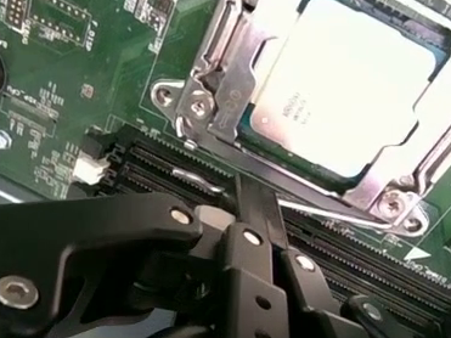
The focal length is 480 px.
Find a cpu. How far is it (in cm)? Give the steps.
Pixel: (348, 75)
Edge pixels: (307, 159), (383, 23)
Size in the image = √((383 - 307)² + (159 - 23)²) = 156 px
Physical size ≈ 4.4 cm
Distance from the camera = focal length · physical size / size in the image = 480 · 4.4 / 156 = 13.5 cm
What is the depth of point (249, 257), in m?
0.112
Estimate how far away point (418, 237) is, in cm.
16.8
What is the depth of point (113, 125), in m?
0.171
